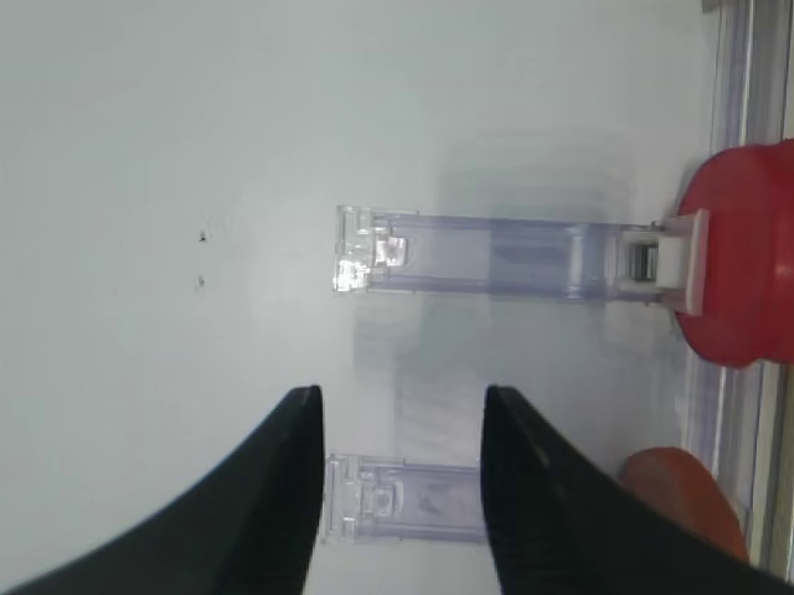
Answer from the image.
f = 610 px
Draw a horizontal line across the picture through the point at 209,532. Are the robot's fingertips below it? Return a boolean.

False

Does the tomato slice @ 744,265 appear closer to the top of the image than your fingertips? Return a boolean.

True

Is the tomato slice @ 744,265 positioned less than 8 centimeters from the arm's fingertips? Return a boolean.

False

